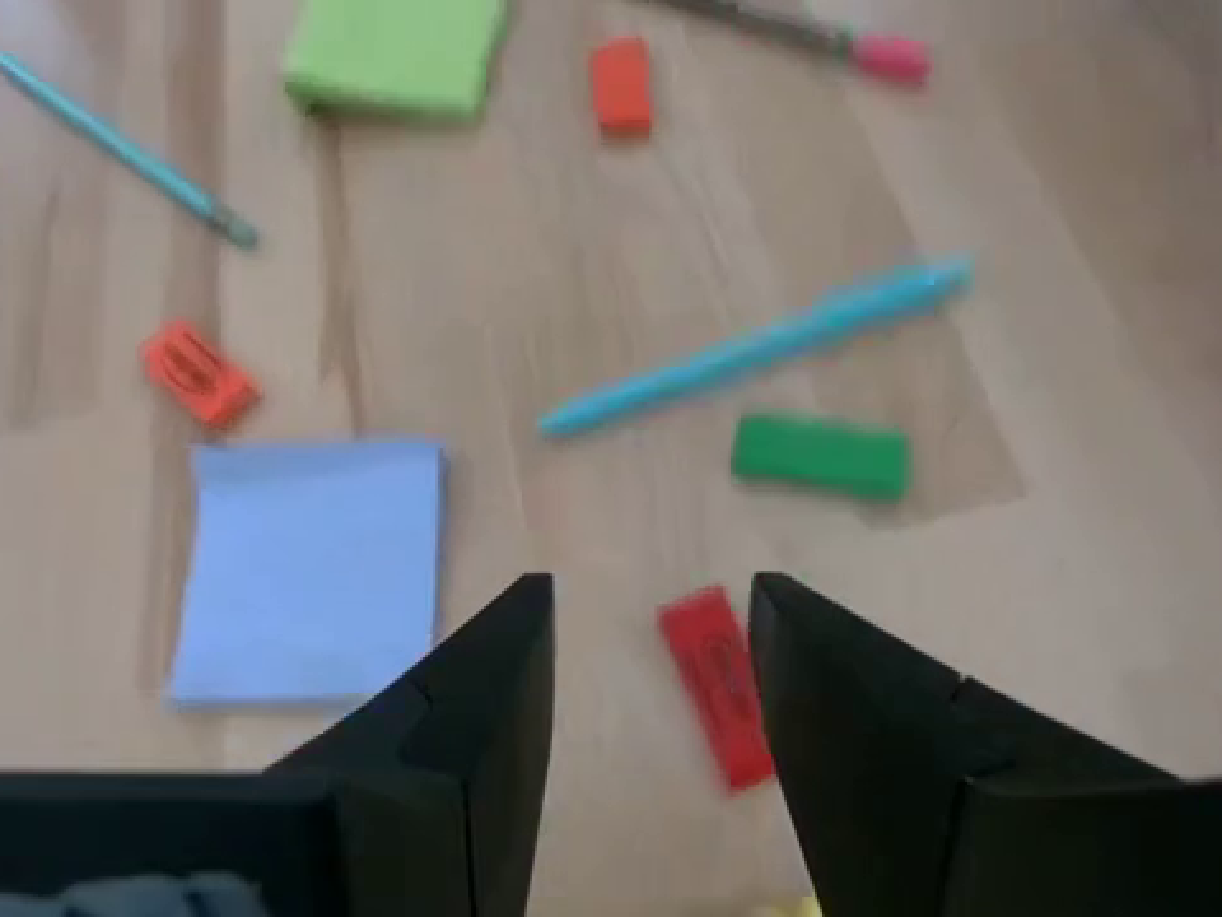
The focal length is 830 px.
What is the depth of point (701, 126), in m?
0.298
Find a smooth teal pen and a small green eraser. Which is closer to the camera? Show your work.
Smooth teal pen: at (207, 207), depth: about 30.6 cm
Small green eraser: at (803, 449), depth: about 24.0 cm
Compare the depths: 24.0 < 30.6
Closer to the camera: small green eraser
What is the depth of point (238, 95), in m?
0.335
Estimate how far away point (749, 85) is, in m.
0.303
